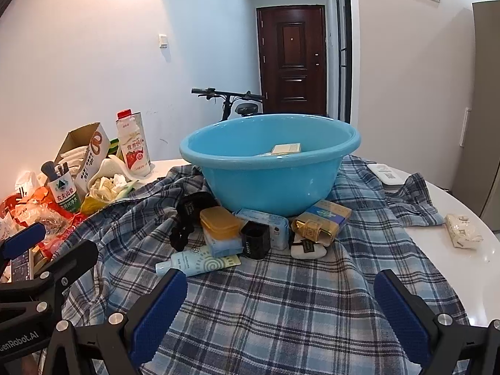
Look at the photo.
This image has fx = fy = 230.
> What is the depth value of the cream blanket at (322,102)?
The camera can't see the cream blanket from here.
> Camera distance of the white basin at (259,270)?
I can't see the white basin here.
